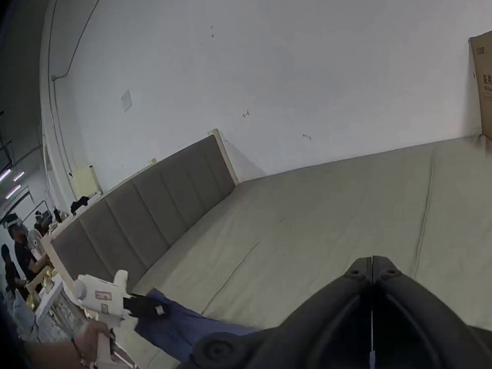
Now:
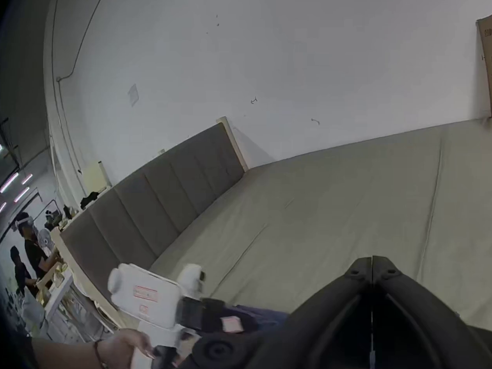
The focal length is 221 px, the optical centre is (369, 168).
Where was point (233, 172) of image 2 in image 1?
[224, 185]
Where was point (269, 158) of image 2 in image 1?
[260, 172]
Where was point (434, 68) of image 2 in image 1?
[426, 86]
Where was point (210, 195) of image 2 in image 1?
[200, 207]
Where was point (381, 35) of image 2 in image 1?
[375, 52]
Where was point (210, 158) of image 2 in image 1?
[201, 170]
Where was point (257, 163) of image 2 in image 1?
[248, 177]
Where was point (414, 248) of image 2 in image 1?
[405, 268]
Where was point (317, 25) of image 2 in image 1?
[312, 41]
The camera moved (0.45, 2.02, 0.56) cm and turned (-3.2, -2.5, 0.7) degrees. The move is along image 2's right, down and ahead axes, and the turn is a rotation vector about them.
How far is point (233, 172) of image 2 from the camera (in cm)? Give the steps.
Same point in image 1: (224, 185)
Lens distortion: too large to triangulate
Estimated depth ≈ 119.8 cm
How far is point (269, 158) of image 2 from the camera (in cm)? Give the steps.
Same point in image 1: (260, 172)
Lens distortion: too large to triangulate
Estimated depth ≈ 130.2 cm
